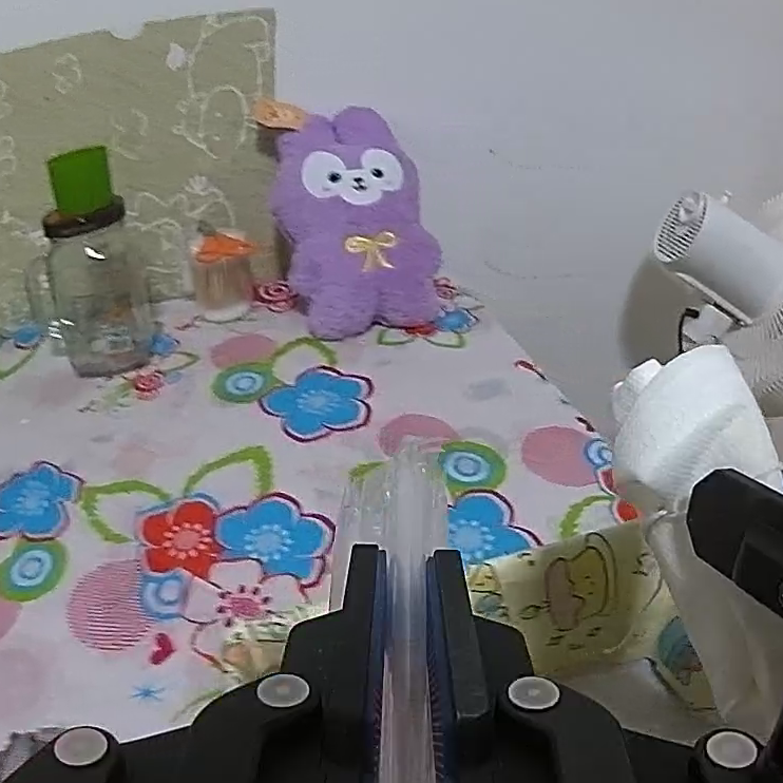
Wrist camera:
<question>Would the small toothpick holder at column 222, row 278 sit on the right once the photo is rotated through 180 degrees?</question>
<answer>Yes</answer>
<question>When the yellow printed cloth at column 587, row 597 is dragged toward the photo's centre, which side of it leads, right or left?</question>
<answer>Left</answer>
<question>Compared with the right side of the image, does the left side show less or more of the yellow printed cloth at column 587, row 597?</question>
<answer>Less</answer>
